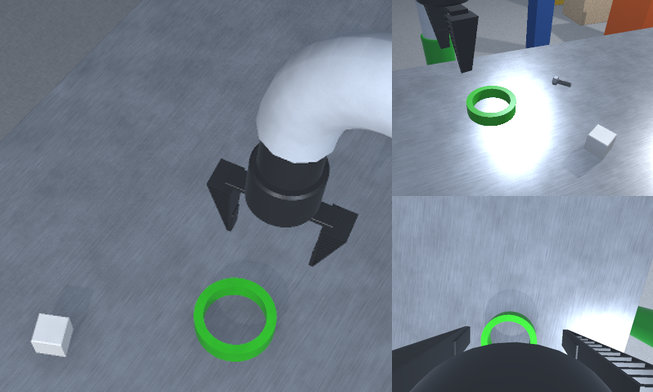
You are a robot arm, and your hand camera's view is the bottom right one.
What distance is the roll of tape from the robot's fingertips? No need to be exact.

10 centimeters away.

